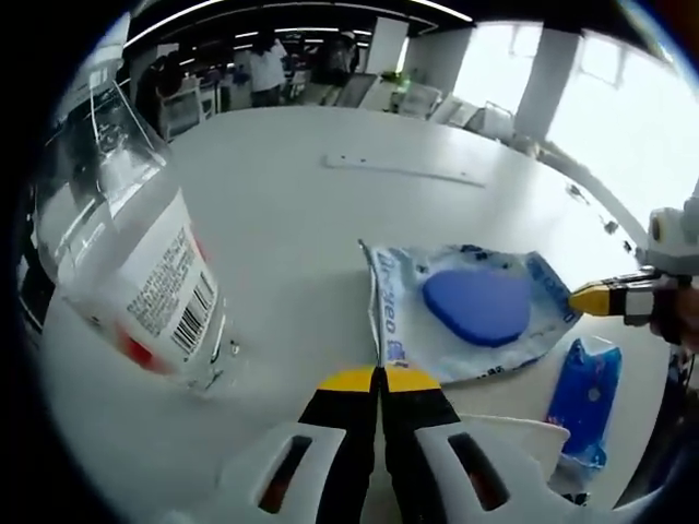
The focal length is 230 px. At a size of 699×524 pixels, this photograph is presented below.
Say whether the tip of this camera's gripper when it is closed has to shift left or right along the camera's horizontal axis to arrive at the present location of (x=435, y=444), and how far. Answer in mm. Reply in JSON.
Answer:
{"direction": "right", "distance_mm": 20}

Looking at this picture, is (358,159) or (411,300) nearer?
(411,300)

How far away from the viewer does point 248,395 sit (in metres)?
0.11

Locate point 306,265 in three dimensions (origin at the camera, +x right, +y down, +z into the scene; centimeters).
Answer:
(-5.4, -0.3, 18.4)

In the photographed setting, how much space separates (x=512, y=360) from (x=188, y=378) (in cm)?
20.1

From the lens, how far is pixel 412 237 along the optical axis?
233 mm

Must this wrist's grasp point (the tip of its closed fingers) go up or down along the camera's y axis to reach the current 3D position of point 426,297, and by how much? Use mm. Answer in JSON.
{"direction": "up", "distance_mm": 29}

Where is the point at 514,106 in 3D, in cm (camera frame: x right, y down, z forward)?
(186.2, -212.0, 202.9)

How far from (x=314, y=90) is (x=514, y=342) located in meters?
2.70

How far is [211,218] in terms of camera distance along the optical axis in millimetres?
202

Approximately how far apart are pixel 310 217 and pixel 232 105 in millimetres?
4368

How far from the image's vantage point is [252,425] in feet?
0.32

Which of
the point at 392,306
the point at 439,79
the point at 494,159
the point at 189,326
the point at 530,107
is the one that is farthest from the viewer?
the point at 439,79

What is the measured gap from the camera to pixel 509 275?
0.661ft

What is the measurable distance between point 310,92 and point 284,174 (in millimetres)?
2444

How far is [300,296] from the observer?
0.538ft

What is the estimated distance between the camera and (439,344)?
0.485ft

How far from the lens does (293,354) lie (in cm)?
13.4

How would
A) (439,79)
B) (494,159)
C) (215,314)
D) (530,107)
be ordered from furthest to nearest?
1. (439,79)
2. (530,107)
3. (494,159)
4. (215,314)

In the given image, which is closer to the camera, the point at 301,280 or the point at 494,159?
the point at 301,280

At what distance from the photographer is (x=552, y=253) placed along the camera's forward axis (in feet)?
0.92

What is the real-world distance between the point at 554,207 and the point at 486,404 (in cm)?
55.4

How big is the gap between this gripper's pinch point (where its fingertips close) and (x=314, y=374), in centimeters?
3.6

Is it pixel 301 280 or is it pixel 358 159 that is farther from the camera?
pixel 358 159

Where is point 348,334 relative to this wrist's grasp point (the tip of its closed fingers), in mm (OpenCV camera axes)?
(-13, -7, 27)

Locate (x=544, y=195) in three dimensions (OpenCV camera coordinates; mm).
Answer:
(473, -201, 485)

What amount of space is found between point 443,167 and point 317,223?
0.30m
